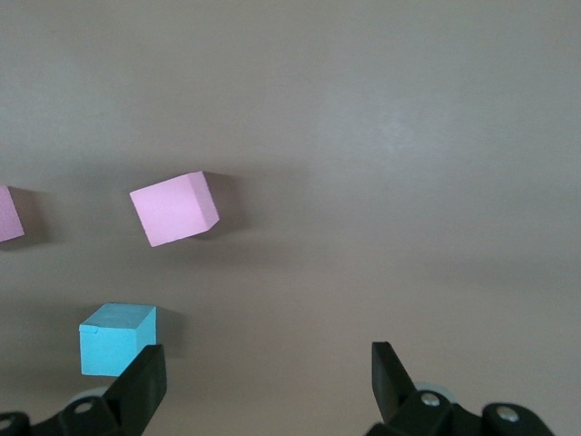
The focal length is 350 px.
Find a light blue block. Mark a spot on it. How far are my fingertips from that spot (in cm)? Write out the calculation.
Where the fingertips would meet: pixel (269, 347), depth ~ 16.4 cm
Light blue block: pixel (116, 338), depth ~ 37.2 cm
Forward = object depth - fingertip depth = 37.2 - 16.4 = 20.8 cm
Right of the fingertips ~ -17.7 cm
Down from the fingertips ~ 6.7 cm
Distance = sqrt(forward**2 + right**2 + down**2) = sqrt(20.8**2 + (-17.7)**2 + 6.7**2) = 28.1 cm
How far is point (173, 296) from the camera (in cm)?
42.6
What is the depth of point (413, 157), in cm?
39.3
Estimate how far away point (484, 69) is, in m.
0.375
